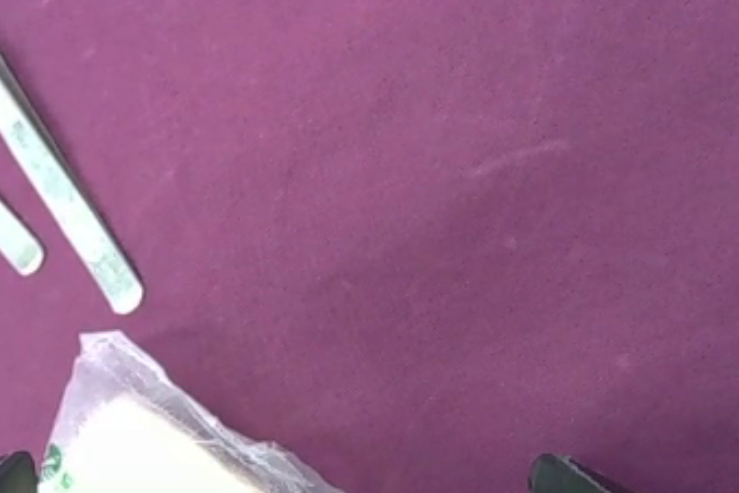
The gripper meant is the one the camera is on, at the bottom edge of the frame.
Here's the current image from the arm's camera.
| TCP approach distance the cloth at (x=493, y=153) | 62 millimetres. |
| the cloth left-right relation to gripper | Right. |
